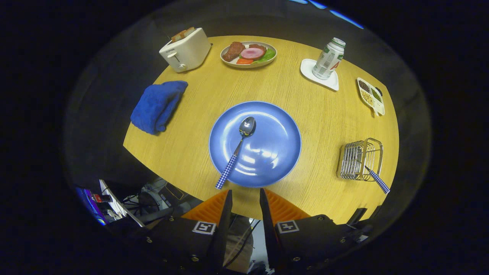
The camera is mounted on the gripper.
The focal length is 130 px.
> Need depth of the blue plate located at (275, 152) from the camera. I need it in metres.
about 0.274 metres
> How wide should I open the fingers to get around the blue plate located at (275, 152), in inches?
about 8.1 inches
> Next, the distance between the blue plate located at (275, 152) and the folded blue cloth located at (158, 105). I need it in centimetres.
about 34.2 centimetres
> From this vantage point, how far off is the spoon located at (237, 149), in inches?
about 10.7 inches
